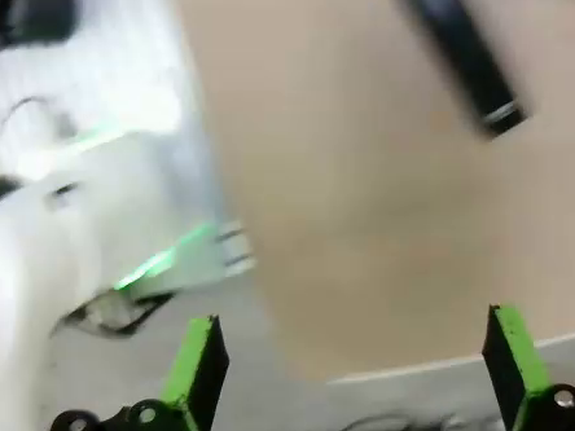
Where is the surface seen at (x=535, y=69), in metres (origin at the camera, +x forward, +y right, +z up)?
(0.262, 0.157, 0.094)

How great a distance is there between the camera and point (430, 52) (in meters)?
0.28

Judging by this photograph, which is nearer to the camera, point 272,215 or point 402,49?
point 402,49

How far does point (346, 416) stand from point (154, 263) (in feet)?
3.80

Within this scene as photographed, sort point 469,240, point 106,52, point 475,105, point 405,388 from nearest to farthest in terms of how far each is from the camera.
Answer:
1. point 475,105
2. point 469,240
3. point 106,52
4. point 405,388

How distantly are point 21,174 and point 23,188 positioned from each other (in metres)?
0.25

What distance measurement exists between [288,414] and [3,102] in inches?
52.28

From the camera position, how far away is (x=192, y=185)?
50.3 cm

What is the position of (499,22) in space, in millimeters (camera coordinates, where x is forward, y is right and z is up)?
(259, 132, 122)

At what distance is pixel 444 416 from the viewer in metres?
1.35

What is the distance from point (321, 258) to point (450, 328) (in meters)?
0.11

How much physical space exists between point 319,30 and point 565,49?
16.2cm

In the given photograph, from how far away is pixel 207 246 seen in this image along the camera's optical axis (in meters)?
0.52

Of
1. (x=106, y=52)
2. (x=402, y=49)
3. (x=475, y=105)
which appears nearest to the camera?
(x=475, y=105)

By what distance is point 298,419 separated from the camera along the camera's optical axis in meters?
1.51

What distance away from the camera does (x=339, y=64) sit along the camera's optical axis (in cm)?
29.5

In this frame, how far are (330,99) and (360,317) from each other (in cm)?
16.5

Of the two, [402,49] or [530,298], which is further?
[530,298]

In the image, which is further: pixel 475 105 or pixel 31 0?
pixel 31 0

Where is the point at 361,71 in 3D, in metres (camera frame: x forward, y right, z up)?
(0.293, 0.047, 0.093)

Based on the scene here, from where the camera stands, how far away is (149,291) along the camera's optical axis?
21.40 inches

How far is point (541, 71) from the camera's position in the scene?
26.2 cm

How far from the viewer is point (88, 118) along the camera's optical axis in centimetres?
51.1
